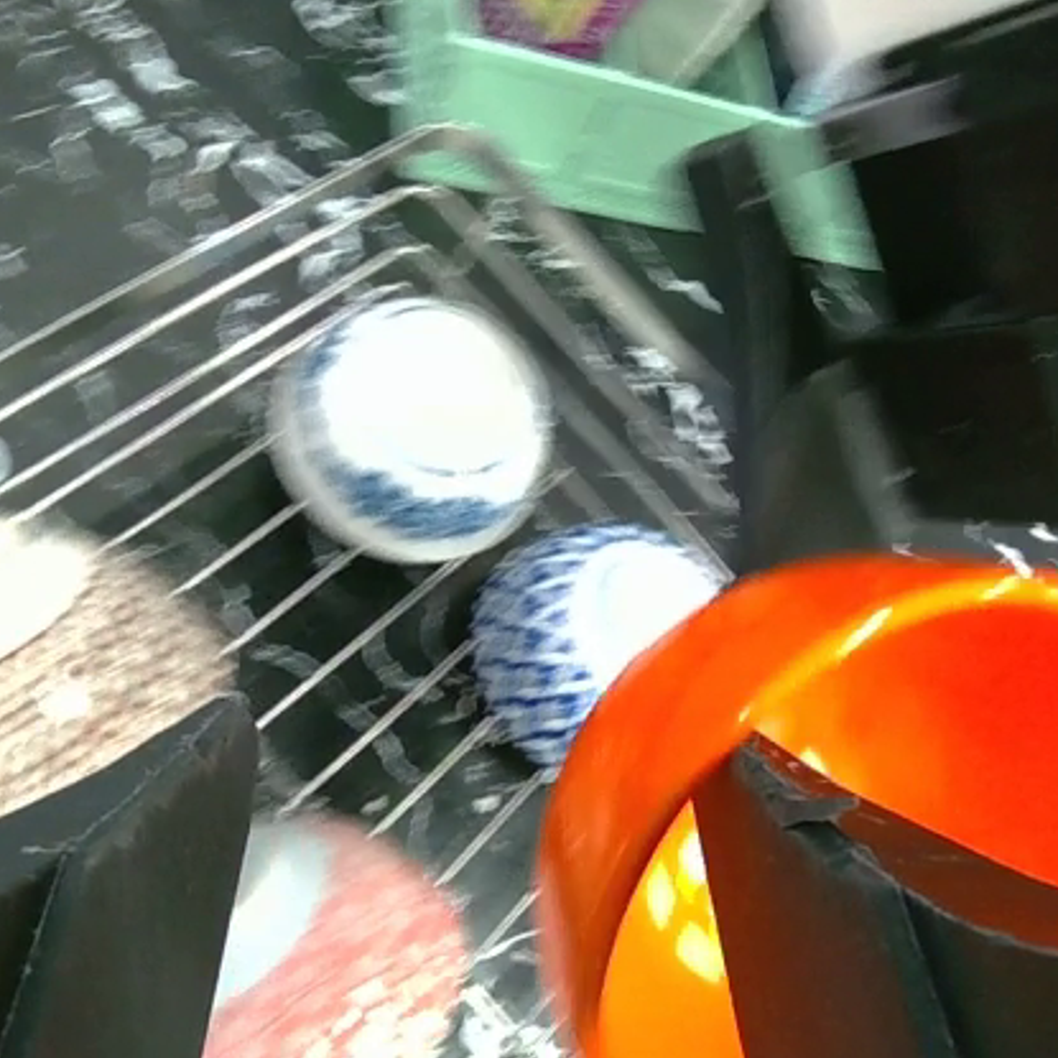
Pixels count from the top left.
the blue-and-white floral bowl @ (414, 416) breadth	11.6cm.
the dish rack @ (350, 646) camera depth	42.4cm.
